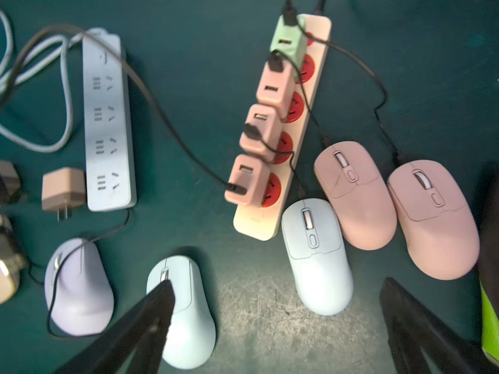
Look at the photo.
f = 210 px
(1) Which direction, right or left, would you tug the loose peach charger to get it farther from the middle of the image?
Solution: left
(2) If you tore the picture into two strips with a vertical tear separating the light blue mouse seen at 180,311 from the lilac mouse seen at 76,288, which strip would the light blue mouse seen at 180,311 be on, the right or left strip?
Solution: right
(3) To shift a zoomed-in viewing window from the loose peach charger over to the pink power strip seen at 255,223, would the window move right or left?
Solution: right
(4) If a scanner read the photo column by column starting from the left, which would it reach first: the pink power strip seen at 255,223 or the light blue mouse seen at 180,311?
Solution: the light blue mouse
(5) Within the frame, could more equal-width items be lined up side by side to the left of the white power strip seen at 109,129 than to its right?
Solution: no
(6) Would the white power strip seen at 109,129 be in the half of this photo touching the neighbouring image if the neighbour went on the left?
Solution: yes
